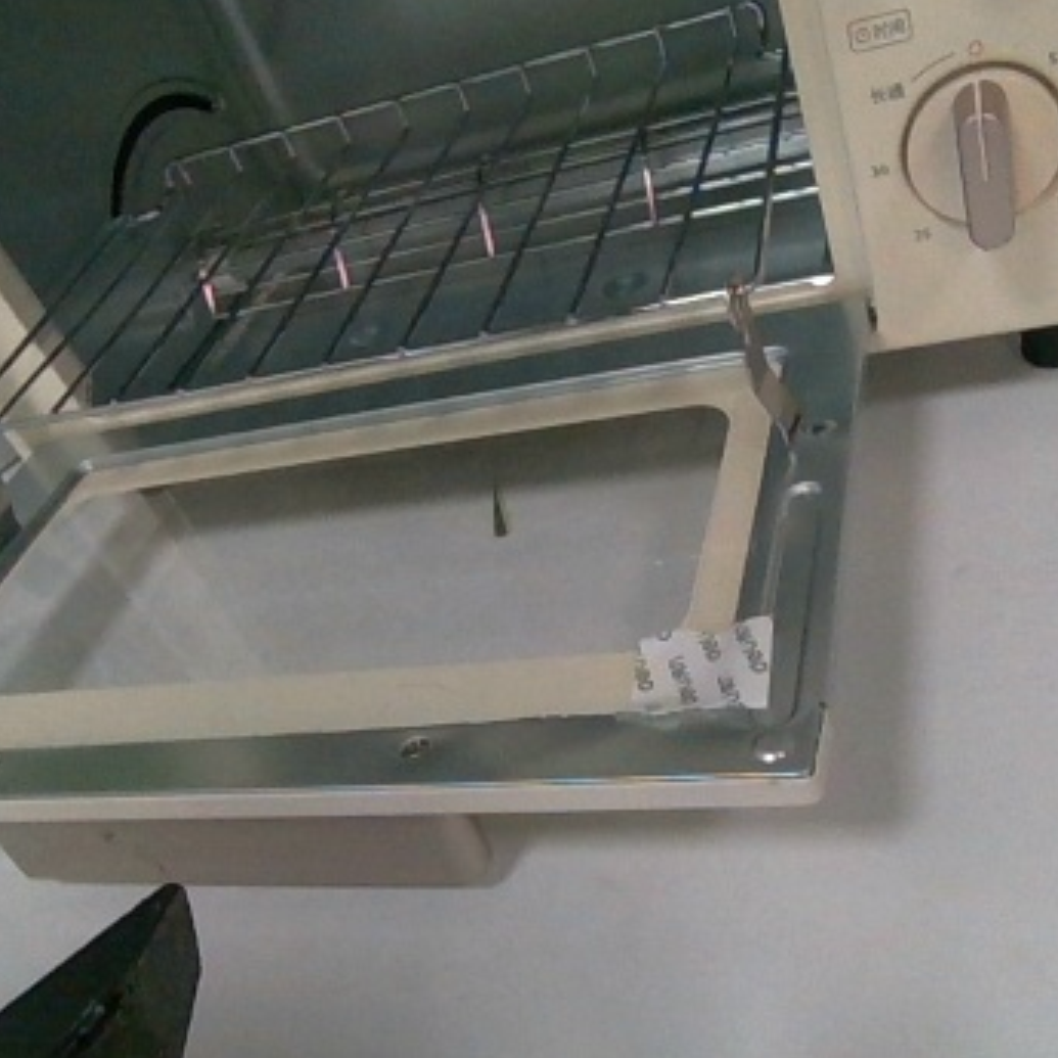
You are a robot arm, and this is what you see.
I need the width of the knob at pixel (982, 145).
1.4in
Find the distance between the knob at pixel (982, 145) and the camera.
10.5in
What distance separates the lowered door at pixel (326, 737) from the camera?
10.4in
